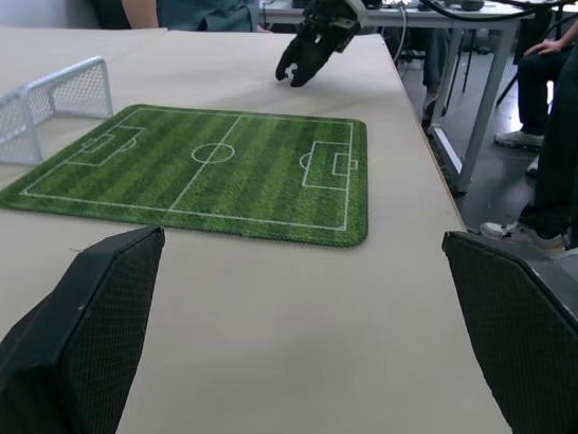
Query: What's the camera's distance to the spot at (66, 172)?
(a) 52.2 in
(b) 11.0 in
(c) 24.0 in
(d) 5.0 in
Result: (b)
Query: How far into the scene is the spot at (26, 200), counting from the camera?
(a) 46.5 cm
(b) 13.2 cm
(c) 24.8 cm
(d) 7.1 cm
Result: (c)
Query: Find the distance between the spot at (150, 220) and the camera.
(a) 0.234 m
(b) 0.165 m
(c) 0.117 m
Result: (a)
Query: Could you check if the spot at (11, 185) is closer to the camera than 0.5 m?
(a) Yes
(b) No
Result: (a)
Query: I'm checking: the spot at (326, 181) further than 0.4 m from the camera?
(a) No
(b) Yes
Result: (a)
